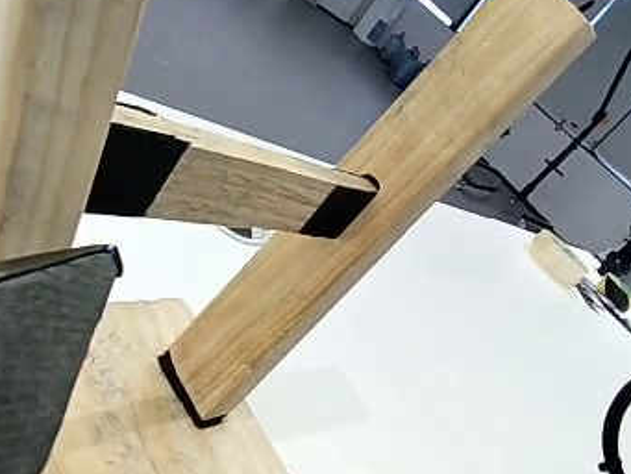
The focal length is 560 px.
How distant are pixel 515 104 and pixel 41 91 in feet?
0.46

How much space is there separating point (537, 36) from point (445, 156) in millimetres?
51

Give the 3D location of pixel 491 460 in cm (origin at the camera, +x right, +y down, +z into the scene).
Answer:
(13.0, 16.7, 40.2)

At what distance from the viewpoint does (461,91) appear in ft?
0.63

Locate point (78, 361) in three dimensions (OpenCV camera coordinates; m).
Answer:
(-0.036, 0.020, 0.095)

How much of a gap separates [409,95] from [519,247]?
0.81 m

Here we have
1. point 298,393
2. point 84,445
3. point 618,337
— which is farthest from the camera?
point 618,337

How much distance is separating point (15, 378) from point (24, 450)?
0.035 ft

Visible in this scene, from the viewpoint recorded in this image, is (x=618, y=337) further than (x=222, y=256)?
Yes

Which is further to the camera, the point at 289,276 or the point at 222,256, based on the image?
the point at 222,256

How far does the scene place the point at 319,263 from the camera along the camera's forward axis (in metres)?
0.23

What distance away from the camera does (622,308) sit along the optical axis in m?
1.12

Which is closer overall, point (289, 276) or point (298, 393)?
point (289, 276)

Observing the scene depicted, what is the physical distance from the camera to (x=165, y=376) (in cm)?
26.9

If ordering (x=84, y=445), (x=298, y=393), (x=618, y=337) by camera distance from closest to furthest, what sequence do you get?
(x=84, y=445) → (x=298, y=393) → (x=618, y=337)

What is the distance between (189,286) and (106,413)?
115 mm

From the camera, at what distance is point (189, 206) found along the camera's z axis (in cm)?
17.1

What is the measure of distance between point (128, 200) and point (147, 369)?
0.13 meters

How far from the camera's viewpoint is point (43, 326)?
0.272ft

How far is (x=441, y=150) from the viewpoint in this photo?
7.76 inches

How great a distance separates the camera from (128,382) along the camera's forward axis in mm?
256

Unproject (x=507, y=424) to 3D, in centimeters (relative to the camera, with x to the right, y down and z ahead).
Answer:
(16.3, 16.1, 45.7)

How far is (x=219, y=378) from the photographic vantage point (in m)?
0.26
